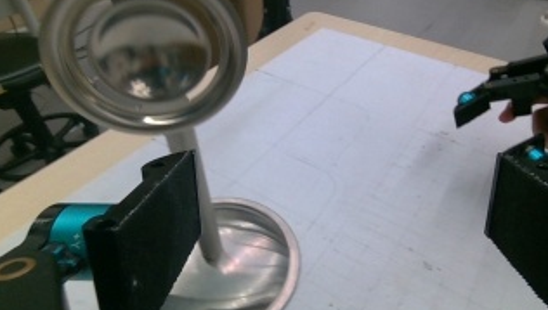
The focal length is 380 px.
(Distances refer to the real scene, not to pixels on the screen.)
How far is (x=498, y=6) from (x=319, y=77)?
2.461 meters

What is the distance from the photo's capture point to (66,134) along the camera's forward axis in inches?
53.49

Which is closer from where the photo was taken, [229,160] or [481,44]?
[229,160]

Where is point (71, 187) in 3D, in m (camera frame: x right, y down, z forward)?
(-0.213, 0.035, 0.418)

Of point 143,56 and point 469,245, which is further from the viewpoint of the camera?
point 469,245

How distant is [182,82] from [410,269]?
247 millimetres

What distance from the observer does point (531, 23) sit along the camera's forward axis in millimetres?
2164

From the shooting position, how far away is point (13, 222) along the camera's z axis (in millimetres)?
394

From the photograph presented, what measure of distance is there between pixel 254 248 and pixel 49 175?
26.8cm

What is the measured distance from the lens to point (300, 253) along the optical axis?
340 millimetres

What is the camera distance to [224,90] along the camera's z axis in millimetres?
215

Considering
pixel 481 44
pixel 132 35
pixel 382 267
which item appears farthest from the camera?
pixel 481 44

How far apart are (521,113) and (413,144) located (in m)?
0.121

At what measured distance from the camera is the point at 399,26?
2154 millimetres

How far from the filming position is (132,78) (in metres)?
0.202

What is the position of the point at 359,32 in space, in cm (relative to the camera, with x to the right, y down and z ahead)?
(16.7, -23.9, 71.7)

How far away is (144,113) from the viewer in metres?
0.210

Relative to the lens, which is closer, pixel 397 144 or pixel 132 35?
pixel 132 35

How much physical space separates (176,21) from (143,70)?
30mm

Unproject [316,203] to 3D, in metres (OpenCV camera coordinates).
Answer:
(0.044, 0.050, 0.383)

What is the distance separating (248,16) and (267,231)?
4.756ft

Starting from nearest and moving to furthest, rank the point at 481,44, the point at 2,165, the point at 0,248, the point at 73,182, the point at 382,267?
the point at 382,267 < the point at 0,248 < the point at 73,182 < the point at 2,165 < the point at 481,44

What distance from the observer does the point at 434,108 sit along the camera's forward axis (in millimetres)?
501
